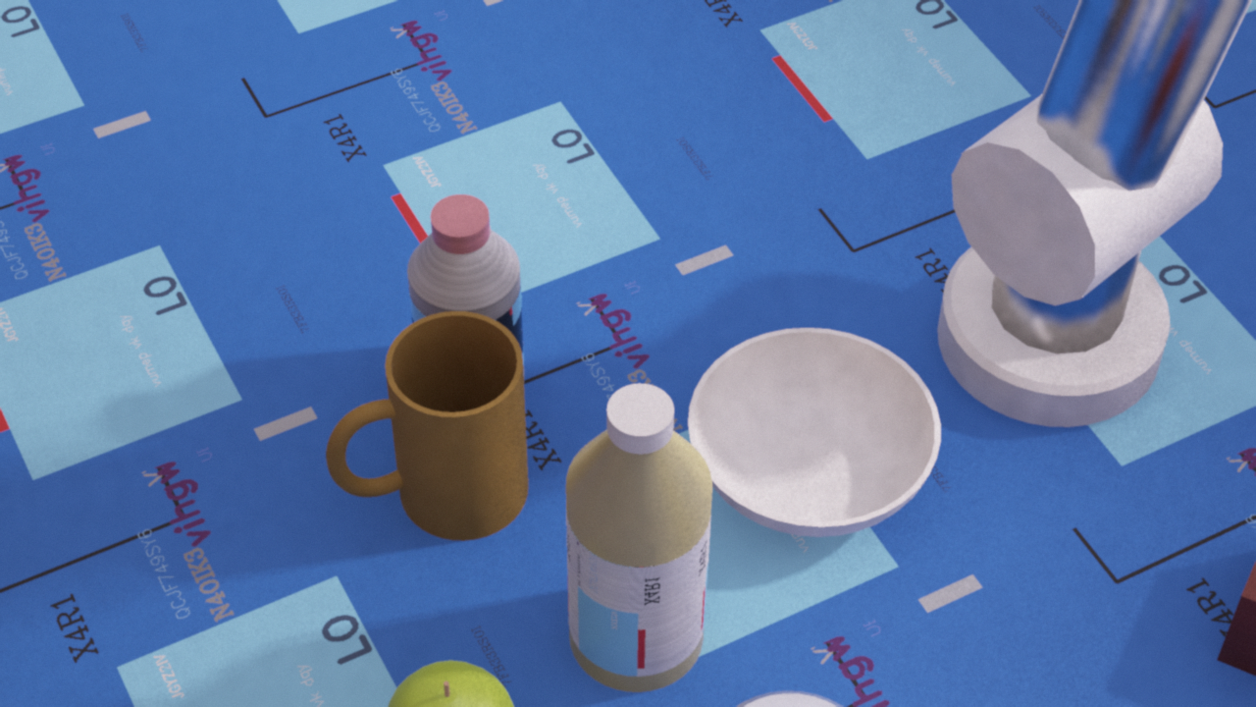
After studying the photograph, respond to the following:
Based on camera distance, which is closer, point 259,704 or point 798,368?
point 259,704

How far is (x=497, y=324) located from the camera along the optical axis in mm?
1155

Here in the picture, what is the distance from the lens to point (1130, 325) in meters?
1.250

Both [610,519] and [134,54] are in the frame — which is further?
[134,54]

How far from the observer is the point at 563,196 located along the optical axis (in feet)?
4.453

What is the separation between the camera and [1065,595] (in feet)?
3.864

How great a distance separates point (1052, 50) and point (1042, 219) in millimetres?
328

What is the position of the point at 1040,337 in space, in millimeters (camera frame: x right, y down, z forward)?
(222, -9, 1231)

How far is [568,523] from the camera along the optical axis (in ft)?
3.514

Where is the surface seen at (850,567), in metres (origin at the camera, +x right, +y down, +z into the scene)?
(0.116, 0.111, 1.188)

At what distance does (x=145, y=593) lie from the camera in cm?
117.4

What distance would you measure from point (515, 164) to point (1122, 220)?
0.398 metres

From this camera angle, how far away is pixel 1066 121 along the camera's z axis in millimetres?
1116

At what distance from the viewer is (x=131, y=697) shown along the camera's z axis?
3.722ft

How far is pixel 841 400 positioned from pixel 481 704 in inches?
11.45

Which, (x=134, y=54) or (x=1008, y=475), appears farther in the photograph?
(x=134, y=54)

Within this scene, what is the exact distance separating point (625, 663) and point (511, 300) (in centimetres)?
20.3
